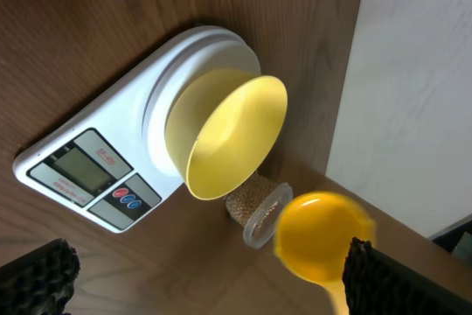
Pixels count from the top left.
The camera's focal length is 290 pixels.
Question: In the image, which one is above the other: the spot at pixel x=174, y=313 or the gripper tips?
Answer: The gripper tips

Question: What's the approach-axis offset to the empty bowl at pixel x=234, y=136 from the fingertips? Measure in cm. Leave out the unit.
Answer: 20.3

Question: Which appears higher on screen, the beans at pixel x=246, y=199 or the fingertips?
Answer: The beans at pixel x=246, y=199

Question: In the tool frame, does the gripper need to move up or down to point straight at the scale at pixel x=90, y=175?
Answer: down

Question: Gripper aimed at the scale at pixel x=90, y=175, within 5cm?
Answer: No

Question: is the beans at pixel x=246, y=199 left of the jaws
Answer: No

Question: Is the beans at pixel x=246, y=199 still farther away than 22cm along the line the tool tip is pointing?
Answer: Yes

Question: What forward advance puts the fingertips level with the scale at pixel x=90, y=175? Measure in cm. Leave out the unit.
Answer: 13.0

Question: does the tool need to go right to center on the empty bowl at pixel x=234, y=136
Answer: Yes

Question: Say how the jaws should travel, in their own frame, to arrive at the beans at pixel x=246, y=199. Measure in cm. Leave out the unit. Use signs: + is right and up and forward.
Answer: (5.1, -19.3, 31.6)

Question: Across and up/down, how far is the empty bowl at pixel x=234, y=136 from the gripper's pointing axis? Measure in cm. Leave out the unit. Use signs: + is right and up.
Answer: (2.1, -3.7)

